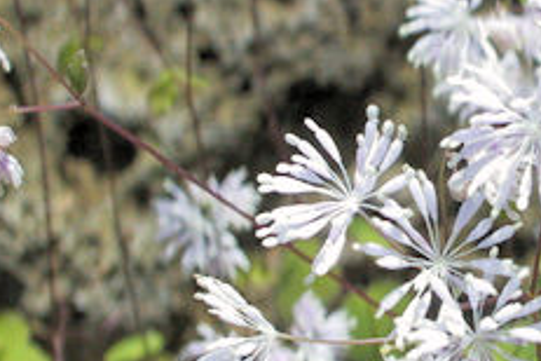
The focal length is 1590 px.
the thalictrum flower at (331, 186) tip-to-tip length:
16 mm
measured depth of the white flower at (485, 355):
140 mm
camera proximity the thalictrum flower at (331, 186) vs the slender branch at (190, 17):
The thalictrum flower
